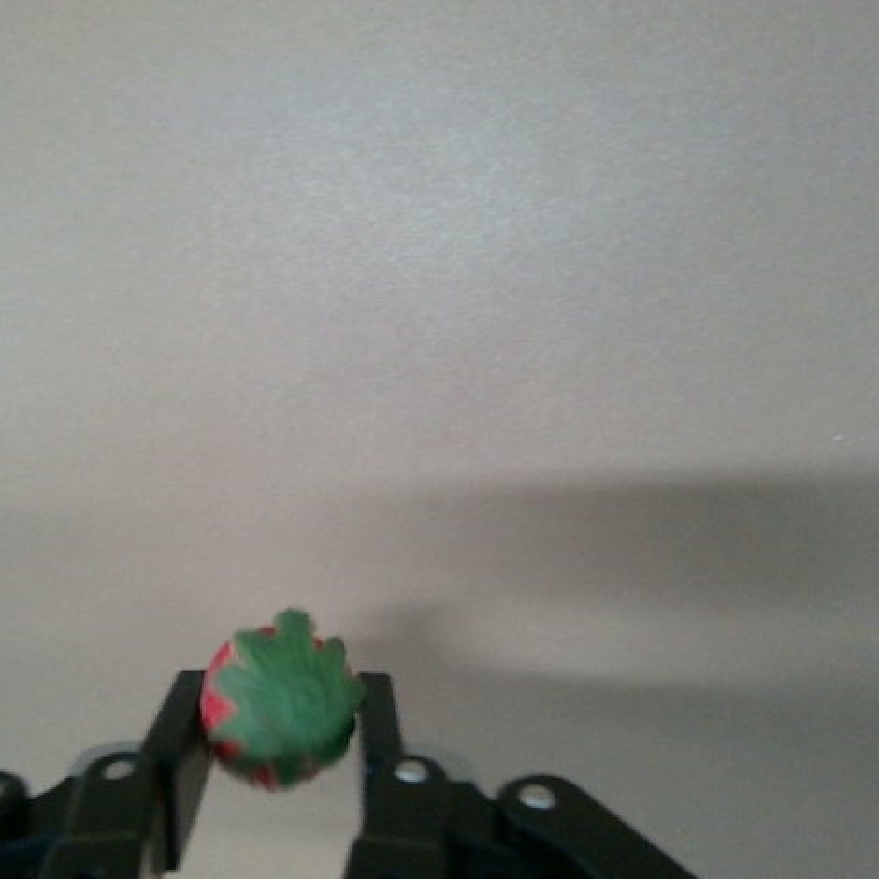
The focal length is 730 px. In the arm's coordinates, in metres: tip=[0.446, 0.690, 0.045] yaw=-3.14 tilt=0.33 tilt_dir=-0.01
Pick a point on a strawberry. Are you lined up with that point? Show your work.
Strawberry: at (283, 704)
Where the gripper would land: (286, 715)
Gap right in the picture ≈ 0.009 m
Gap up in the picture ≈ 0.016 m
Picture right, in the arm's axes = (cos(yaw), sin(yaw)) = (cos(-3.14), sin(-3.14)) = (-1.000, -0.002)
Picture up, in the arm's axes = (-sin(yaw), cos(yaw)) = (0.002, -1.000)
Move = gap right × picture right + gap up × picture up = 0.009 × (-1.000, -0.002) + 0.016 × (0.002, -1.000) = (-0.009, -0.016) m
New position = tip + move = (0.446, 0.690) + (-0.009, -0.016) = (0.437, 0.674) m
Distance to move = √((-0.009)² + (-0.016)²) = 0.018 m
Lined up (within 0.02 m)? 0.018 < 0.02, so yes
